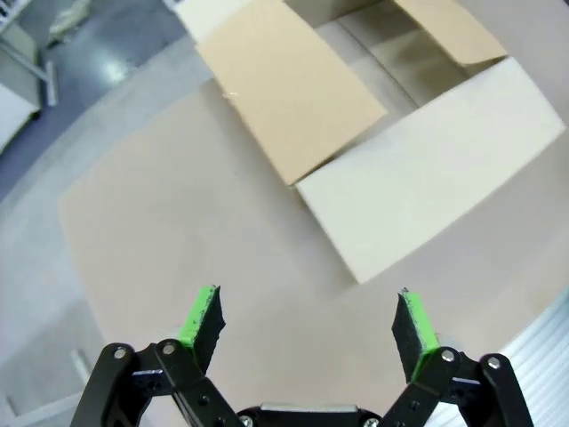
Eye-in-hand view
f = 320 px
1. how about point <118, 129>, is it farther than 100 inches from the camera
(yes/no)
no
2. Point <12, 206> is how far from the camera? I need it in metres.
It's about 1.555 metres away.
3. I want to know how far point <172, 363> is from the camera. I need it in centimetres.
8.9 centimetres or so.
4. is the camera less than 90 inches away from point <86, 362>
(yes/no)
yes
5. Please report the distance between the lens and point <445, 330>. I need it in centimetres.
That's 38.1 centimetres.
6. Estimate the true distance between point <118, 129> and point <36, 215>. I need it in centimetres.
Straight line: 76.1 centimetres.
